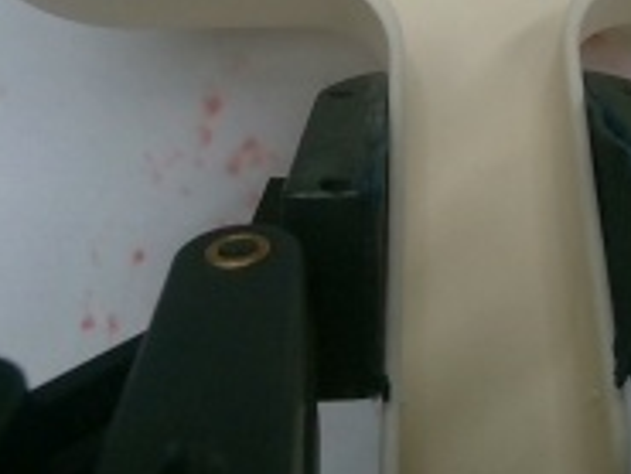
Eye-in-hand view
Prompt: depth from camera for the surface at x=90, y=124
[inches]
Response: Roughly 6.5 inches.

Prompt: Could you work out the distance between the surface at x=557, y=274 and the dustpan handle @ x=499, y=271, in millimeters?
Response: The distance is about 7 millimeters.

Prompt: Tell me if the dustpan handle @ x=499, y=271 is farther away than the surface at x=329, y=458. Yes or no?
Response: No

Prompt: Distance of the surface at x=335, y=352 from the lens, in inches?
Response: 2.6 inches from the camera.

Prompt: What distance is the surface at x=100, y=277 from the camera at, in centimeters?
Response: The surface at x=100, y=277 sits about 15.9 centimeters away.

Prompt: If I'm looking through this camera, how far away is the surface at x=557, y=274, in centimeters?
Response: Looks like 8.4 centimeters.

